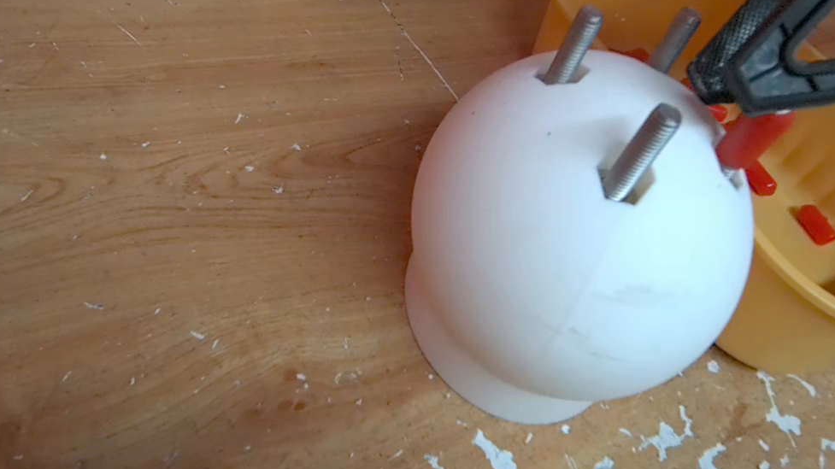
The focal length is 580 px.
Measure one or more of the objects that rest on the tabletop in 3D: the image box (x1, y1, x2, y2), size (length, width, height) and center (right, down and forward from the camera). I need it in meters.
- white ball: [406, 51, 754, 423]; [0.096, 0.065, 0.117]; [0.042, 0.011, 0.201] m

